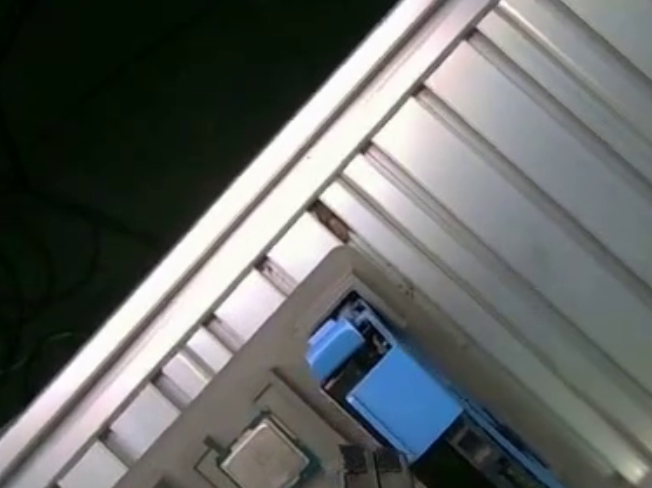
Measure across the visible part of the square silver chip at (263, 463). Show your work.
Real span ≈ 3.5 cm
Opposite edges: (240, 487), (291, 437)
Span in pixels = √((291 − 240)² + (487 − 437)²) = 71 px
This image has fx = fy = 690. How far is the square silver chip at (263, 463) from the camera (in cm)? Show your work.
Distance = focal length × real span ÷ span in pixels = 690 × 3.5 ÷ 71 = 34.0 cm
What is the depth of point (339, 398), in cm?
19.5
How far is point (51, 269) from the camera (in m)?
1.20
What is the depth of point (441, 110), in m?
0.36
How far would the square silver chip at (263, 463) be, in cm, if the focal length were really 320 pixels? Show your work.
Distance = focal length × real span ÷ span in pixels = 320 × 3.5 ÷ 71 = 15.8 cm
